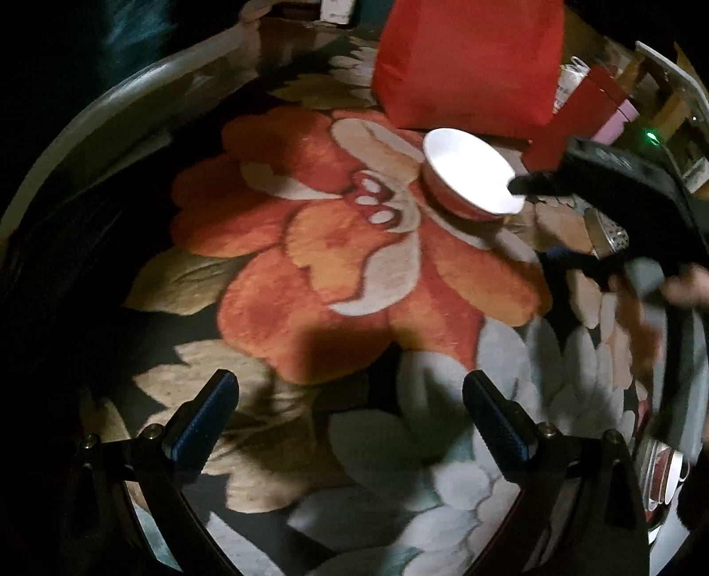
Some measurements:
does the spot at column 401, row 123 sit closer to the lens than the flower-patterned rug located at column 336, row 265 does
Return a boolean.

False

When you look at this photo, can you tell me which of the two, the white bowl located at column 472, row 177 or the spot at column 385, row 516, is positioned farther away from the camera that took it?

white bowl located at column 472, row 177

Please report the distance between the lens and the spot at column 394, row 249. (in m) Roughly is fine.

0.22

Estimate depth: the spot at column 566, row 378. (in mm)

212

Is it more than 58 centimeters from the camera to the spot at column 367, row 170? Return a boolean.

False

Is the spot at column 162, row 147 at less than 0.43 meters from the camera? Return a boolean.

True

